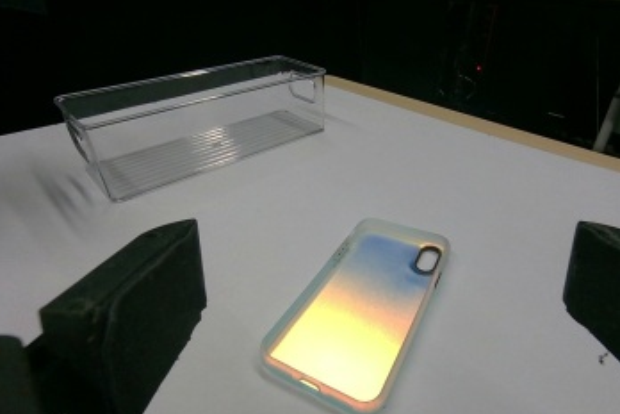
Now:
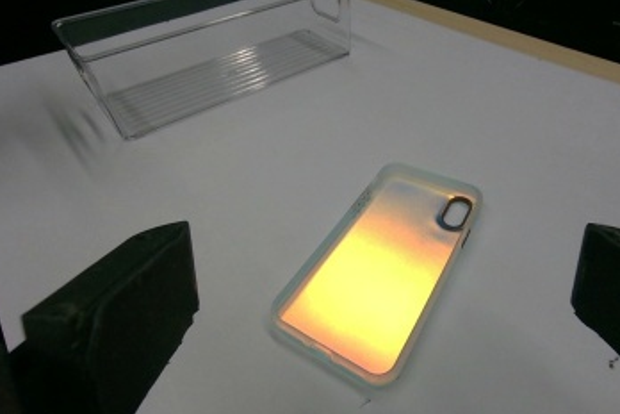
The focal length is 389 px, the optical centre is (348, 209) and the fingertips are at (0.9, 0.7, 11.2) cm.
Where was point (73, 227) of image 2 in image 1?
[58, 281]
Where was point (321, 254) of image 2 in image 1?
[305, 298]
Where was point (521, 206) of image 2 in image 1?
[485, 253]
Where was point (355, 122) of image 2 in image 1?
[331, 185]
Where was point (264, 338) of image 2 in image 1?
[253, 376]
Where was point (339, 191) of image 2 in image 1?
[319, 244]
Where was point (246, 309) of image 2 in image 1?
[235, 349]
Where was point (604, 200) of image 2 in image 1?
[560, 249]
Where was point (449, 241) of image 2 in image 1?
[423, 283]
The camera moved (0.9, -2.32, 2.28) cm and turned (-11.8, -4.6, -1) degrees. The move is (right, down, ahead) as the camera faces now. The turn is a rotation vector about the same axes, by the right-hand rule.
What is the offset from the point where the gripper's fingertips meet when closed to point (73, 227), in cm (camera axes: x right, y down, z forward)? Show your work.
In image 1: (58, 281)
Lens distortion: small
Corrected for the turn = (58, 281) rotated by (11.8, 4.6, 1) degrees = (107, 194)
Disparity in x = 107 − 73 = 34 px
Pixels from centre = 107 − 348 = -241 px
Depth = (focal length × move right − pixels from centre × move ahead) / disparity = (389 × 0.9 − (-241) × 2.28) / 34 = (350.1 − (-549.48)) / 34 = 899.58 / 34 = 26.5 cm
Right of the camera ≈ -19.0 cm
Down from the camera ≈ 1.2 cm
From the fingertips = (right, down, depth) − fingertips = (-19.0, 1.2, 26.5) − (0.9, 0.7, 11.2) = (-19.9, 0.5, 15.3) cm
Between the fingers? no
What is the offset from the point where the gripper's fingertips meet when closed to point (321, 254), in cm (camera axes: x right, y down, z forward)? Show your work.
In image 1: (305, 298)
Lens distortion: small
Corrected for the turn = (305, 298) rotated by (11.8, 4.6, 1) degrees = (336, 216)
Disparity in y = 216 − 254 = -38 px
Pixels from centre = 216 − 209 = 7 px
Depth = (focal length × move down − pixels from centre × move ahead) / disparity = (389 × (-2.32) − 7 × 2.28) / (-38) = (-902.48 − 15.96) / (-38) = -918.44 / (-38) = 24.2 cm
Right of the camera = (x − centre x) × depth / focal length = (321 − 348) × 24.2 / 389 = -1.7 cm
Down from the camera = (y − centre y) × depth / focal length = (254 − 209) × 24.2 / 389 = 2.8 cm
From the fingertips = (right, down, depth) − fingertips = (-1.7, 2.8, 24.2) − (0.9, 0.7, 11.2) = (-2.6, 2.1, 13.0) cm
Between the fingers? no
